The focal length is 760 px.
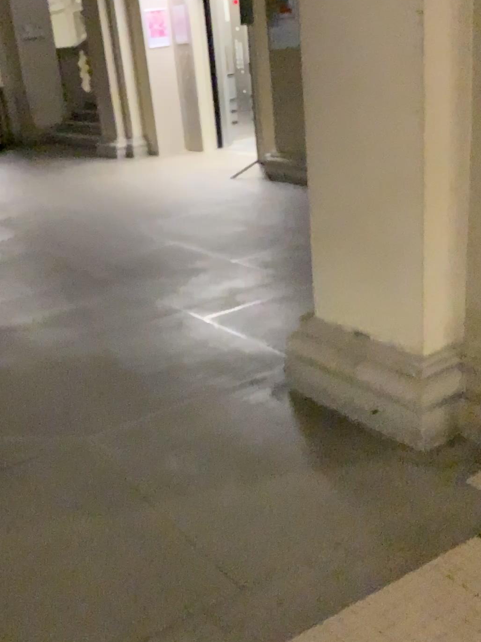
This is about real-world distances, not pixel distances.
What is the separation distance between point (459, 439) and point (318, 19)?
1419 millimetres

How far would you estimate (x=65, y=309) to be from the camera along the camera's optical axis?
4.21 meters

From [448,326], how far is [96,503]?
4.15ft

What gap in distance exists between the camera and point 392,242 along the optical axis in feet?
8.00

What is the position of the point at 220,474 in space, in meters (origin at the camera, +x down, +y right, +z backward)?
(0.50, -0.07, -2.44)

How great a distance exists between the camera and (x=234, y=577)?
195cm

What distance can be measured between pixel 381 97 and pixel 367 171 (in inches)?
9.2

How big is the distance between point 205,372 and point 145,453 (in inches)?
26.7

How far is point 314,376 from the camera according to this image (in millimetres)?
2809

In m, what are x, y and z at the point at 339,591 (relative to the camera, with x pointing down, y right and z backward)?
(0.67, 0.24, -1.86)

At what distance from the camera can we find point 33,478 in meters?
2.51

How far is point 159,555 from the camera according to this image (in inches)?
81.2

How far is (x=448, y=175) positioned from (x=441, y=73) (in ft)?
0.97

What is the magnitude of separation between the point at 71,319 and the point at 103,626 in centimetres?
241

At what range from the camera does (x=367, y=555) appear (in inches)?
78.0

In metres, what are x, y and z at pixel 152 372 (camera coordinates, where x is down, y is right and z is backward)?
(0.22, -0.38, -3.26)

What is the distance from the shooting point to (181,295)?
425 centimetres

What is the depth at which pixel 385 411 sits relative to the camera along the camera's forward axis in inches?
100
